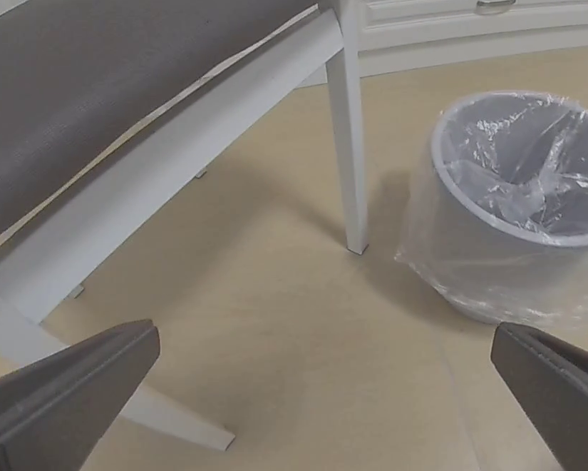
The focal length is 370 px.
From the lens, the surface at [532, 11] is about 71.2 centimeters away.
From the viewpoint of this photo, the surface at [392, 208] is 62.0 centimeters away.
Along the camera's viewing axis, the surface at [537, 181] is 37.5 centimeters out.
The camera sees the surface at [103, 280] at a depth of 63.1 centimeters.
